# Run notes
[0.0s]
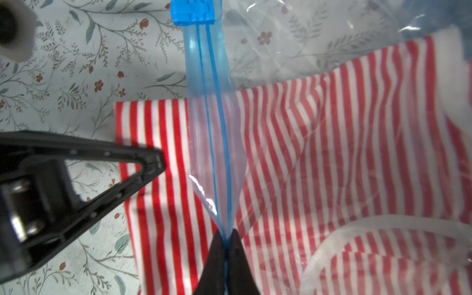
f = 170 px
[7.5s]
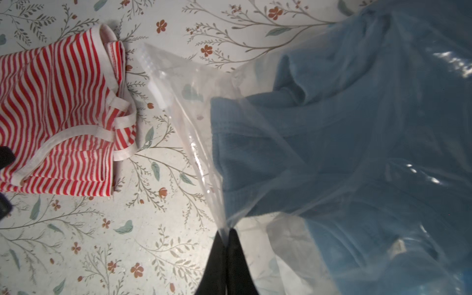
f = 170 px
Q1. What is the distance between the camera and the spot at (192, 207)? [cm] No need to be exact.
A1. 20cm, roughly.

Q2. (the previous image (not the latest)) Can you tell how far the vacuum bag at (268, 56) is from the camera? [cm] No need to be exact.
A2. Somewhere near 19cm.

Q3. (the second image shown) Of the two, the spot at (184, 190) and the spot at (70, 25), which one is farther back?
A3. The spot at (70, 25) is the more distant one.

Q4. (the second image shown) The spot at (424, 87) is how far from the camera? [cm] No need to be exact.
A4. I'd estimate 15cm.

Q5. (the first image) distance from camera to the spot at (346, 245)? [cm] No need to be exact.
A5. I'd say 14cm.

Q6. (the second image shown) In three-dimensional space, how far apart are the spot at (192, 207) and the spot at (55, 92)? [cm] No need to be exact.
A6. Around 24cm.

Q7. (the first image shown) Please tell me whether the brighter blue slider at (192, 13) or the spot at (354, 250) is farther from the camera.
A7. The spot at (354, 250) is further.

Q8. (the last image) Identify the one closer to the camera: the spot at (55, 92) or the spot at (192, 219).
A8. It's the spot at (192, 219).

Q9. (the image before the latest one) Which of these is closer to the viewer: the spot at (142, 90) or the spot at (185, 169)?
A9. The spot at (185, 169) is nearer the lens.

